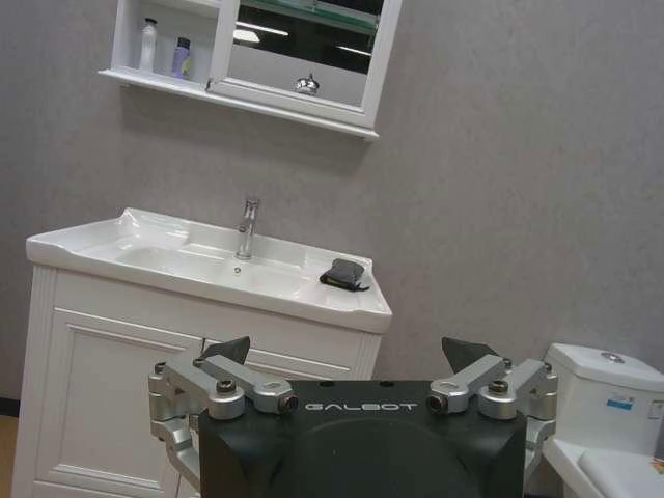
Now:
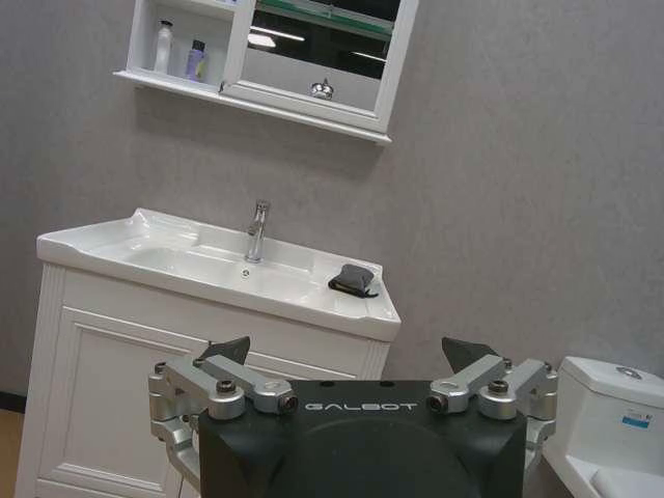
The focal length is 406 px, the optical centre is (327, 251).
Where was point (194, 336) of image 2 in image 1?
[188, 334]
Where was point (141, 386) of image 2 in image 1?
[139, 387]
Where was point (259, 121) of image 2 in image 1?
[247, 119]
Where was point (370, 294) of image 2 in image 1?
[362, 287]
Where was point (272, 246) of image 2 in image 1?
[263, 243]
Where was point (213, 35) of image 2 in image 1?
[197, 32]
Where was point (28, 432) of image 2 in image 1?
[23, 434]
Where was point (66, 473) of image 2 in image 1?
[64, 474]
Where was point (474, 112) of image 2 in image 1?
[459, 106]
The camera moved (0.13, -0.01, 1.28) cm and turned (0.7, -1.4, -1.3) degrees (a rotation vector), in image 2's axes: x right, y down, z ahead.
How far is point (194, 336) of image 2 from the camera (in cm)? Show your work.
In image 1: (188, 334)
Lens distortion: small
Corrected for the turn = (188, 334) rotated by (-0.7, 1.4, 1.3) degrees = (197, 335)
Parallax in x = 197 - 194 = 3 px, too small to triangulate
Depth ≈ 88.6 cm
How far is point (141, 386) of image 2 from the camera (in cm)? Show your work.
In image 1: (139, 387)
Lens distortion: small
Corrected for the turn = (139, 387) rotated by (-0.7, 1.4, 1.3) degrees = (147, 387)
Parallax in x = 147 - 141 = 6 px, too small to triangulate
Depth ≈ 89.7 cm
